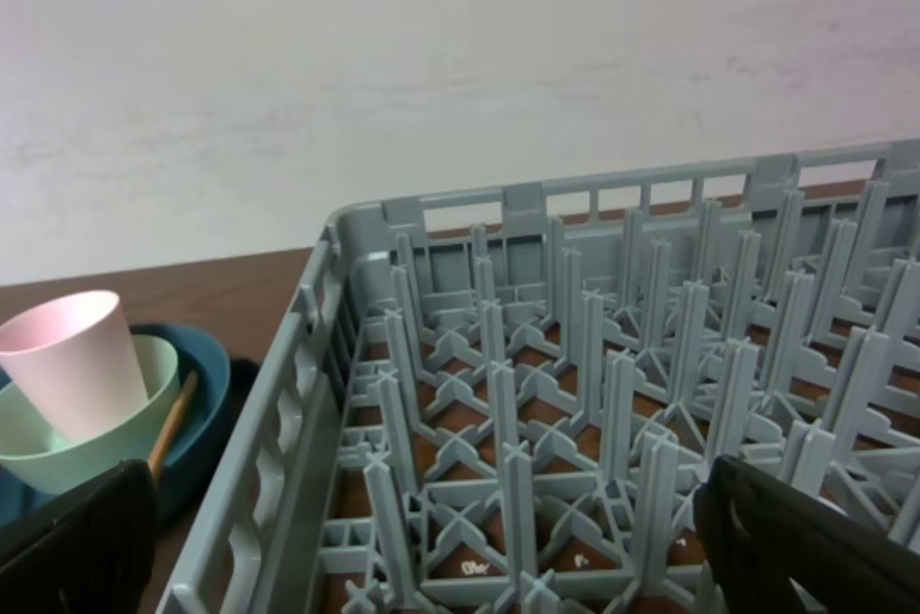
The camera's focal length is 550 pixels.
Along the gripper's pointing direction, the mint-green bowl @ (17,437) lies ahead of the fingertips by 19.9 centimeters.
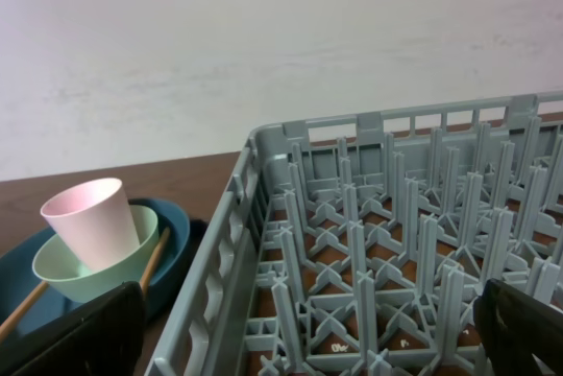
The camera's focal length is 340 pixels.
Along the gripper's pointing direction, the cup @ (87,214) lies ahead of the fingertips by 20.0 centimeters.
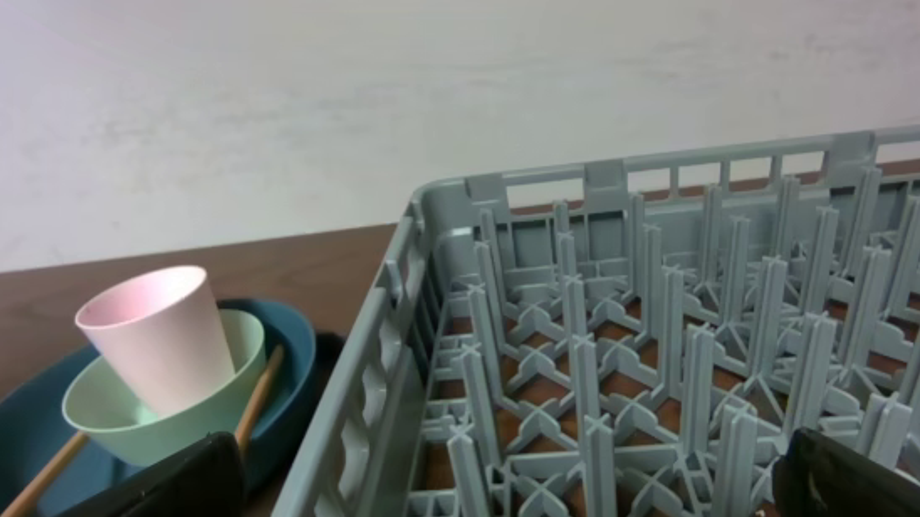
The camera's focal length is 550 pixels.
Along the gripper's pointing direction, the cup @ (150,324) lies ahead of the fingertips by 20.0 centimeters.
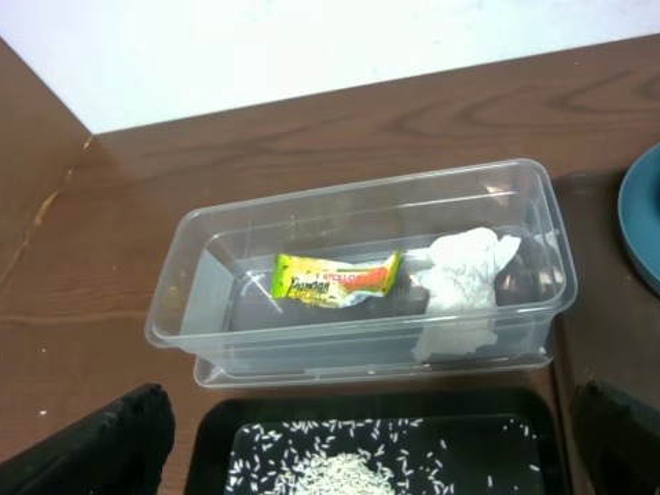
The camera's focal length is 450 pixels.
Along the gripper's pointing direction, the white tissue @ (468,255) lies ahead of the fingertips by 28.1 centimeters.
